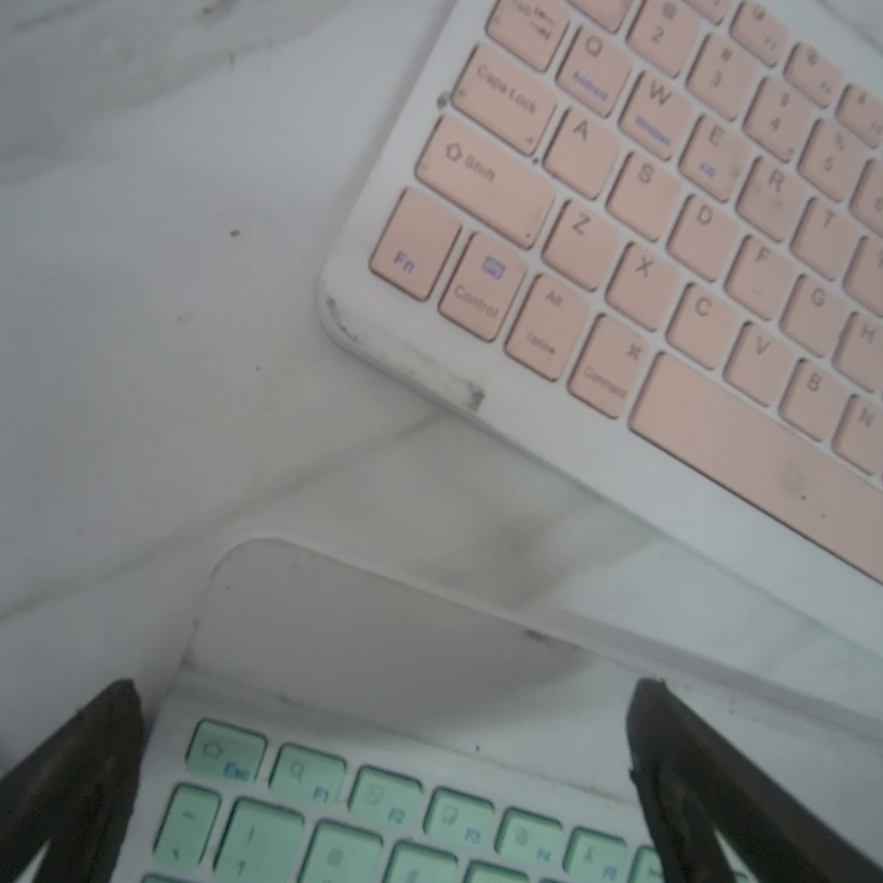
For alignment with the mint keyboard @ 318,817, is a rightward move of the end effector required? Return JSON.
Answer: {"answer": false}
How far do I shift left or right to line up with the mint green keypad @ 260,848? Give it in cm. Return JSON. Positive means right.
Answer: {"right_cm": -2.6}
